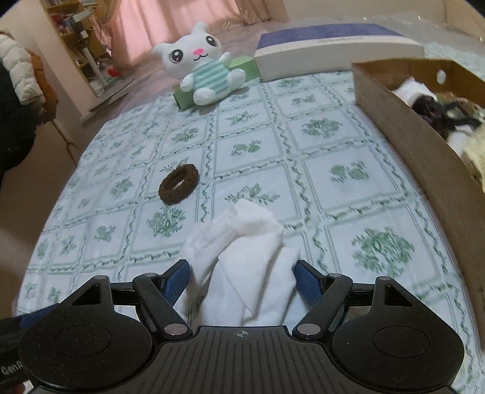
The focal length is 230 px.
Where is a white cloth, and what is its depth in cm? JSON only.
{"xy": [241, 264], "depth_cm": 13.8}
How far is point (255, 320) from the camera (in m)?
0.127
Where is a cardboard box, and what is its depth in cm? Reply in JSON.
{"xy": [409, 133], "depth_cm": 15.7}
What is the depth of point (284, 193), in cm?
21.2
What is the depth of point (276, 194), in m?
0.215
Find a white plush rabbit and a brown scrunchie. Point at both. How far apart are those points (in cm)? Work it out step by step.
White plush rabbit: at (196, 59), depth ~ 34.1 cm
Brown scrunchie: at (172, 193), depth ~ 25.0 cm
Offset in the image plane ~ 25.3 cm
Depth offset = 34.1 - 25.0 = 9.1 cm
Straight-line distance = sqrt(offset in the image plane**2 + depth offset**2) = sqrt(25.3**2 + 9.1**2) = 26.9 cm
